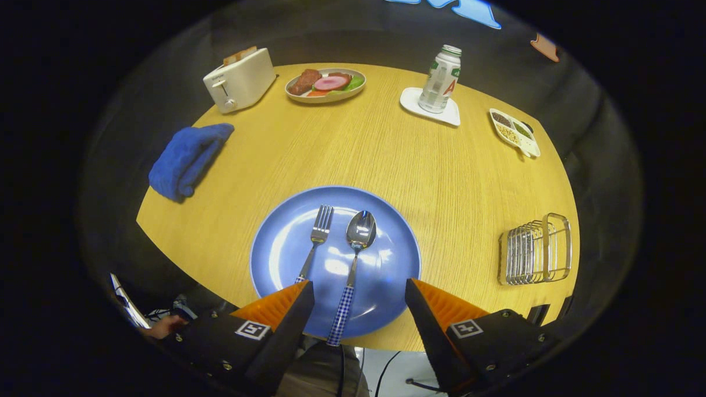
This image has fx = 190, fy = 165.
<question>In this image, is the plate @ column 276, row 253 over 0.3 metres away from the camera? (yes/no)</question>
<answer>no</answer>
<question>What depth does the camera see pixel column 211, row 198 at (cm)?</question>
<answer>28.4 centimetres.</answer>
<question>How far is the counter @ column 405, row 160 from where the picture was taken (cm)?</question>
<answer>Roughly 30.2 centimetres.</answer>
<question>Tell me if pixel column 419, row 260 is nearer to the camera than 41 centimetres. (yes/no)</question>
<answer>yes</answer>
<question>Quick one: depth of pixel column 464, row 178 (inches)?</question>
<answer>That's 11.1 inches.</answer>
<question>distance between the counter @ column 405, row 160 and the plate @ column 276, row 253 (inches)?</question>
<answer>About 9.9 inches, straight-line.</answer>
